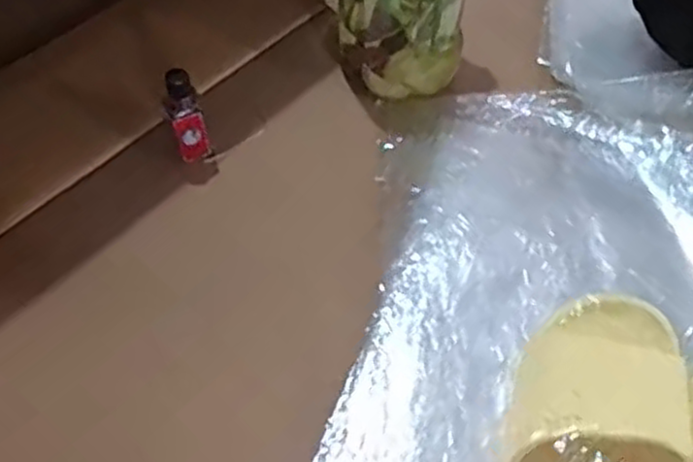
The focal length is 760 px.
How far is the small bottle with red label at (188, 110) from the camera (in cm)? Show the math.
Opposite edges: (172, 68), (199, 162)
Actual size ≈ 7.5 cm
Size in pixels = √((199 − 172)² + (162 − 68)²) = 98 px
Distance = focal length × actual size / size in pixels = 760 × 7.5 / 98 = 58.2 cm
